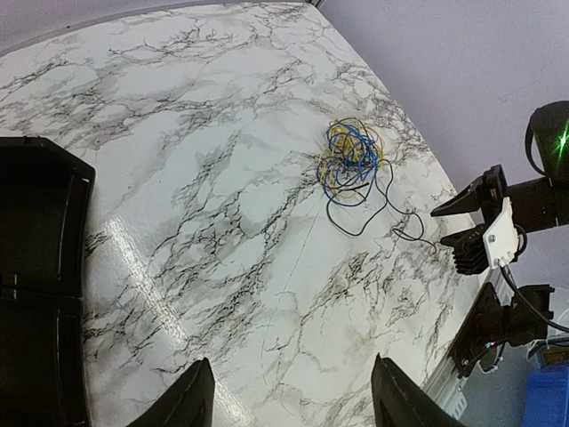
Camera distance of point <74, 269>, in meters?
Depth: 0.202 m.

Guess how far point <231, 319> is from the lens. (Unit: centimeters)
Maybe 28.3 cm.

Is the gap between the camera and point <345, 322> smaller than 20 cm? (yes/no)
no

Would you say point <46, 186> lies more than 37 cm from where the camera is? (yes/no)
no

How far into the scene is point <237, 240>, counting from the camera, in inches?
Roughly 12.4 in.

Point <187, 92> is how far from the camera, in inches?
That's 13.6 in.

